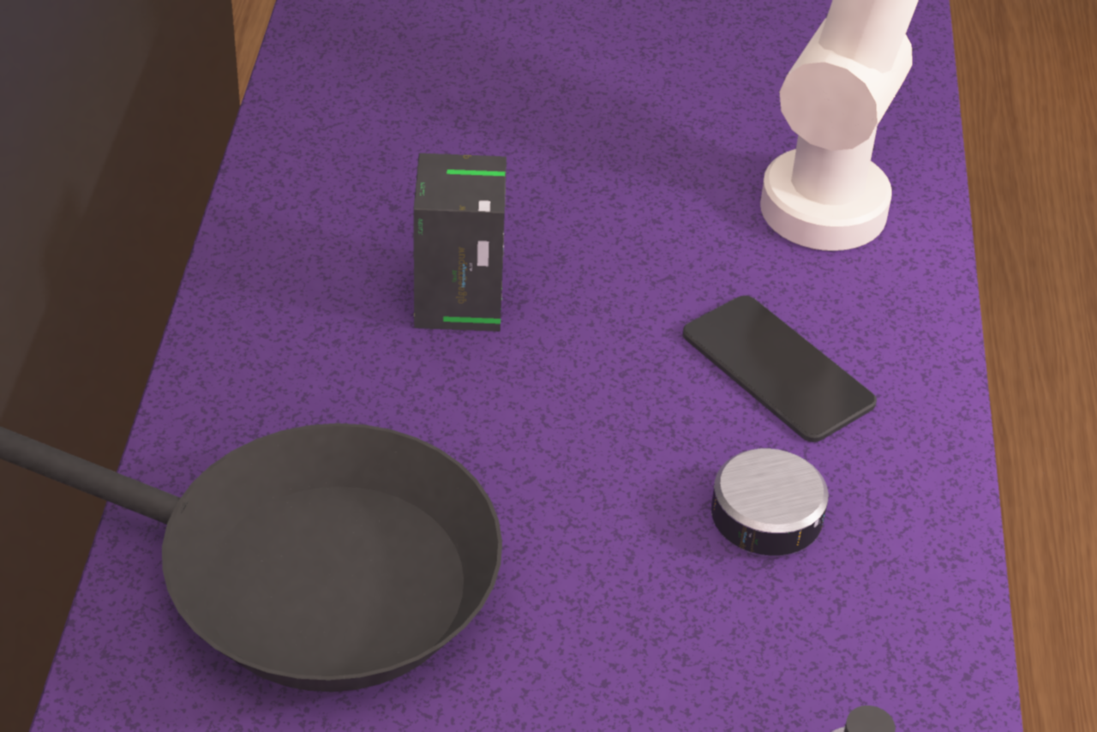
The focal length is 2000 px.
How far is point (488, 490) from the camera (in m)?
1.521
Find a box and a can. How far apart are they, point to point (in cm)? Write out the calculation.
Box: at (458, 242), depth: about 158.3 cm
Can: at (769, 502), depth: about 147.6 cm
Offset across the image: about 30.7 cm
Depth offset = 158.3 - 147.6 = 10.7 cm
Straight-line distance = sqrt(offset across the image^2 + depth offset^2) = sqrt(30.7^2 + 10.7^2) = 32.5 cm
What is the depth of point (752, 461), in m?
1.506
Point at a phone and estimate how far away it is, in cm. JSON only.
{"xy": [779, 368], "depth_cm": 162.0}
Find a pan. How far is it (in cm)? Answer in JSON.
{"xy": [314, 549], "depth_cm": 146.6}
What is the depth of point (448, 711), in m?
1.371
